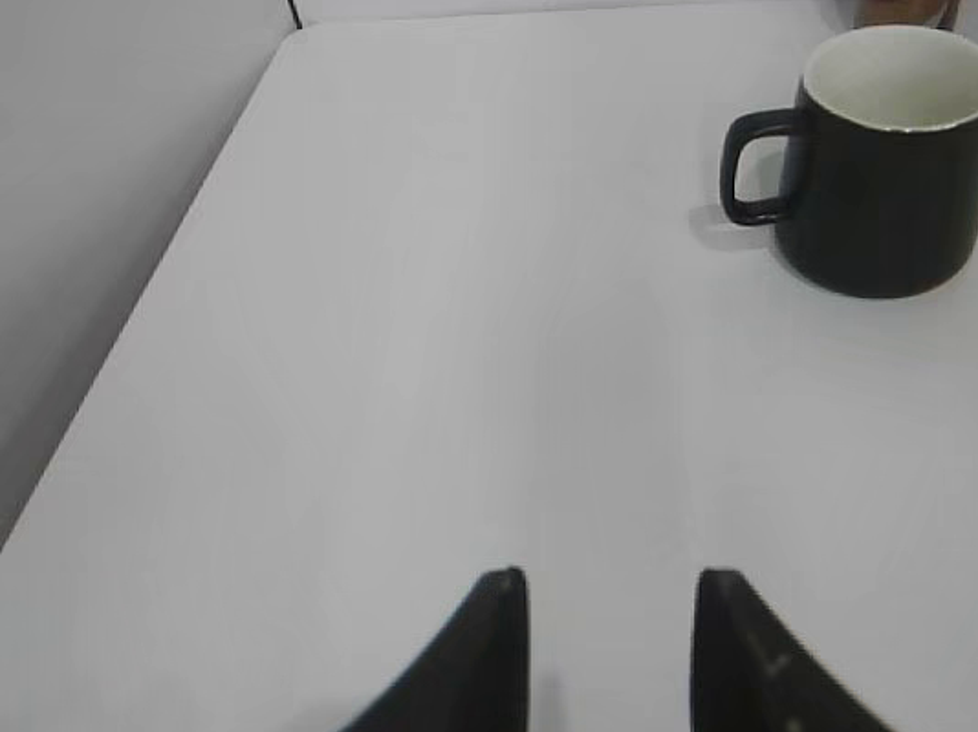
**Along the direction of approach, how far does the handle seen at (771,123) lie ahead of the tips?
(A) 29.3 centimetres (B) 19.6 centimetres**
A

**What's the left-right separation from the fingertips to the handle seen at (771,123)?
(A) 7.4 centimetres left (B) 7.4 centimetres right**
B

**Work out whether, in its camera frame, the gripper shifts up or down to point straight at the handle seen at (771,123).
(A) up (B) down**
A

